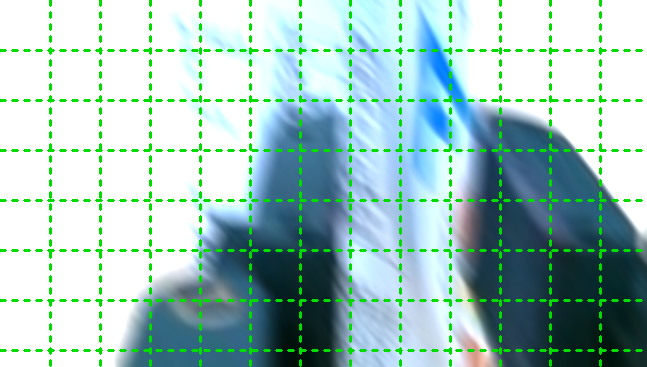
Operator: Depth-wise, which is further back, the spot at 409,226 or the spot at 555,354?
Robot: spot at 409,226
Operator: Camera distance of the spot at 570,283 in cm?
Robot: 7.7
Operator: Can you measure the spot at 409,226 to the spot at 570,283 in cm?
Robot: 3.1
